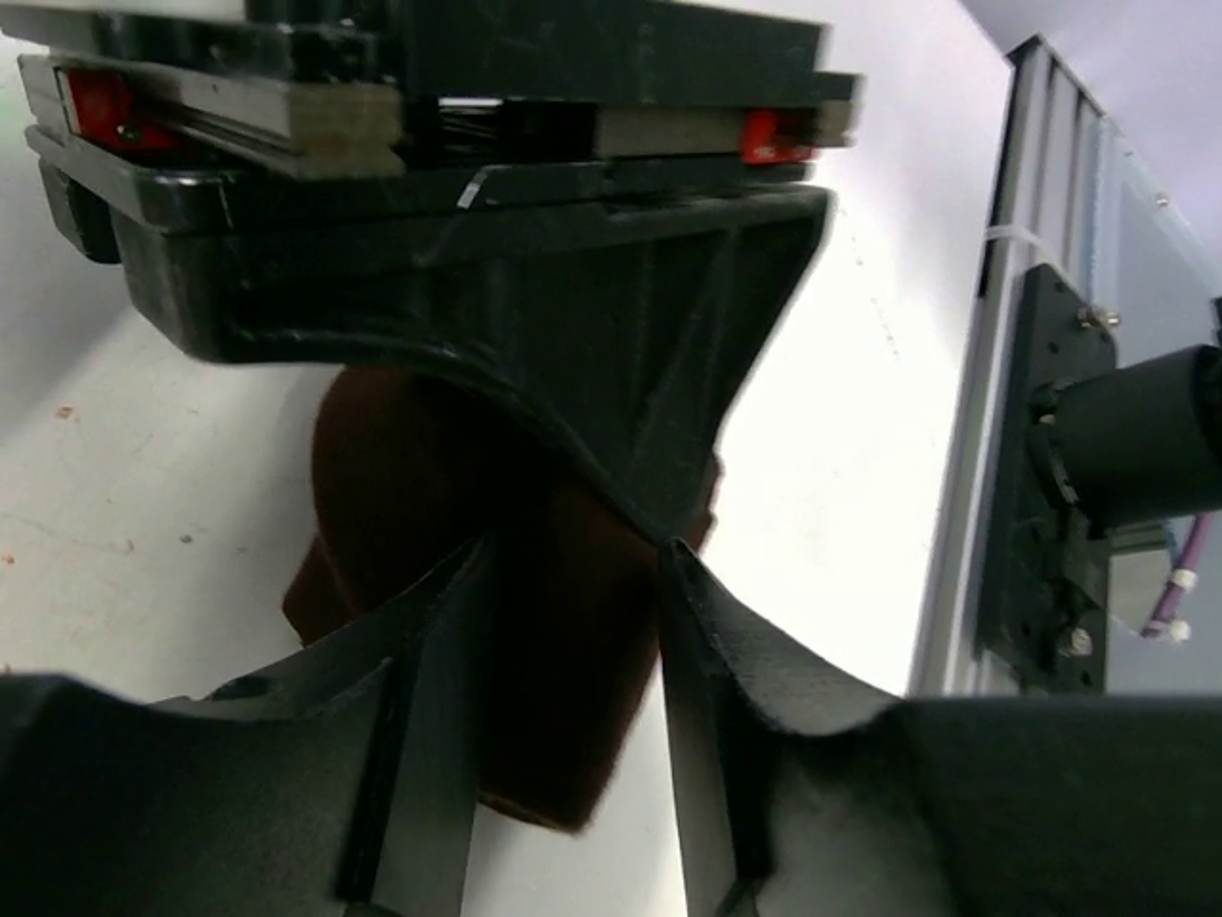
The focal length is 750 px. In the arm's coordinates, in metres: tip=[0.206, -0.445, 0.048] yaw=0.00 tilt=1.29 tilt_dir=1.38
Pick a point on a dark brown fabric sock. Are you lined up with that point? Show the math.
Dark brown fabric sock: at (422, 469)
Spot straight below the gripper: (578, 552)
Error right in the picture ≈ -0.031 m
Error up in the picture ≈ 0.012 m
Picture right, in the arm's axes = (cos(yaw), sin(yaw)) = (cos(0.00), sin(0.00)) = (1.000, 0.000)
Picture up, in the arm's axes = (-sin(yaw), cos(yaw)) = (0.000, 1.000)
Move = error right · picture right + error up · picture up = -0.031 · (1.000, 0.000) + 0.012 · (0.000, 1.000) = (-0.031, 0.012) m
Target = tip + move = (0.206, -0.445) + (-0.031, 0.012) = (0.175, -0.433) m
Distance to move = √((-0.031)² + 0.012²) = 0.033 m
Lined up (within 0.02 m)? 0.033 ≥ 0.02, so no
